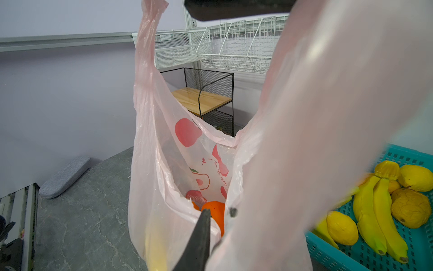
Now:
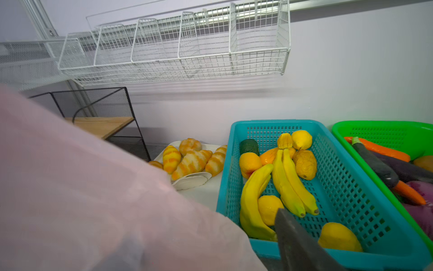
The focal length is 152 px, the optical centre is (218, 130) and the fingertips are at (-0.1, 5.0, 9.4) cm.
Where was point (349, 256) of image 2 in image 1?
out of view
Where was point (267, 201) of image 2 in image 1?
[338, 217]
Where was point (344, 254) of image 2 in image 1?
out of view
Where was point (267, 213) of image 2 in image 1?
[335, 228]
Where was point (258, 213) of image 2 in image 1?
[325, 222]
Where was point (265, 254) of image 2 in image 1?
[326, 253]
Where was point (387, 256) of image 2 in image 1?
out of view
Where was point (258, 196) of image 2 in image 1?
[330, 209]
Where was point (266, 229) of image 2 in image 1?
[330, 240]
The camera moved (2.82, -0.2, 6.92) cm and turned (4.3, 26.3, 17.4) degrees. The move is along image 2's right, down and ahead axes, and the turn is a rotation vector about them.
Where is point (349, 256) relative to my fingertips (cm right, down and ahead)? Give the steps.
Same point in image 1: out of view, so can't triangulate
Depth ≈ 18.3 cm
Right of the camera ≈ 15.7 cm
Down from the camera ≈ 14.3 cm
From the fingertips = (right, down, depth) − fingertips = (15.7, 14.3, 18.3) − (-0.1, 5.0, 9.4) = (15.8, 9.3, 8.9) cm
Between the fingers? no
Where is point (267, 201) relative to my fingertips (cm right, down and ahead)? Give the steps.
Same point in image 1: (338, 217)
Lens distortion: small
Without the rotation = (338, 217) rotated by (-4.3, -26.3, -17.4) degrees = (270, 187)
Shift in y = 187 − 201 = -14 px
Pixels from centre = 187 − 130 = 57 px
Depth = (focal length × move down − pixels from centre × move ahead) ÷ shift = (152 × (-0.2) − 57 × 6.92) ÷ (-14) = (-30.4 − 394.44) ÷ (-14) = -424.84 ÷ (-14) = 30.3 cm
Right of the camera ≈ 9.7 cm
Down from the camera ≈ 13.2 cm
From the fingertips = (right, down, depth) − fingertips = (9.7, 13.2, 30.3) − (-0.1, 5.0, 9.4) = (9.8, 8.2, 20.9) cm
Between the fingers? no
